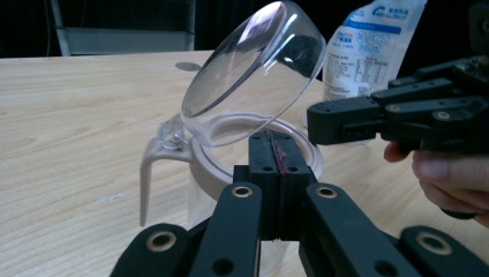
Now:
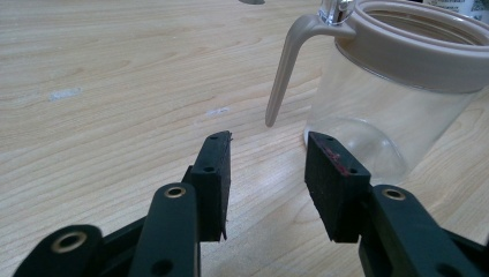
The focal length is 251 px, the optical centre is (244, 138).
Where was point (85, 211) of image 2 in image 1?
out of view
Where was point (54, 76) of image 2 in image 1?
out of view
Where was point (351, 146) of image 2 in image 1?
hidden
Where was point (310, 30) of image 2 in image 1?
[154, 155]
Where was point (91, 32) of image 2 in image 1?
[2, 104]
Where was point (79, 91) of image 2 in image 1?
out of view
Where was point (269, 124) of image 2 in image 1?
[141, 221]
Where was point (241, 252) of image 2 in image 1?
out of view
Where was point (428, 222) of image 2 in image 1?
on the gripper
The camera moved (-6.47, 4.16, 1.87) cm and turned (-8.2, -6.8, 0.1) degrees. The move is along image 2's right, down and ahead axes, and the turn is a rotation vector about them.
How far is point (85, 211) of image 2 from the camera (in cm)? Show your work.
Match in image 1: out of view, so can't triangulate
Estimated depth ≈ 13.4 cm
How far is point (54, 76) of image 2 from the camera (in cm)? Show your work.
Match in image 1: out of view, so can't triangulate
Estimated depth ≈ 22.1 cm
